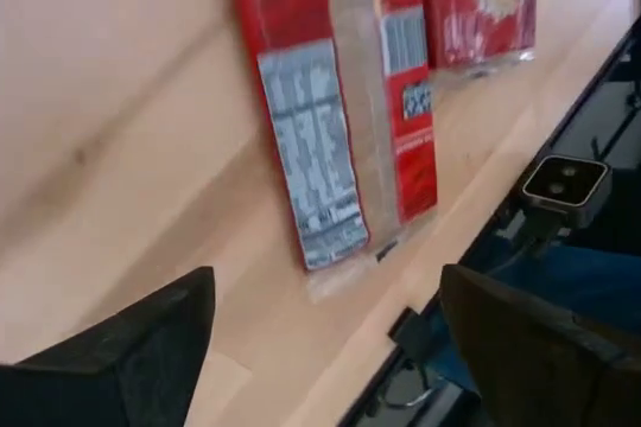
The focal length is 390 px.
1. Quick one: in the hand's frame, is the label-side packet at (319,142) up or down from the tool line, and how far in cm?
2.6 centimetres up relative to the gripper axis.
2. What's the depth to the label-side packet at (319,142) in cm?
That's 18.2 centimetres.
